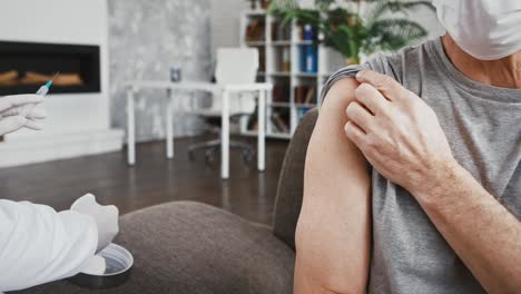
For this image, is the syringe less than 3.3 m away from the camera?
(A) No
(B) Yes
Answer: B
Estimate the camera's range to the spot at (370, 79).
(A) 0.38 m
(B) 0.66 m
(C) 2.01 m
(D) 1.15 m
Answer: C
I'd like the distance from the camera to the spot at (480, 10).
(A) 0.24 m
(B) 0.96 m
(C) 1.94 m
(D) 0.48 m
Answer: C
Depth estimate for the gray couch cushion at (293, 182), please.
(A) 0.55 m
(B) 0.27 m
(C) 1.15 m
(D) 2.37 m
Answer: D
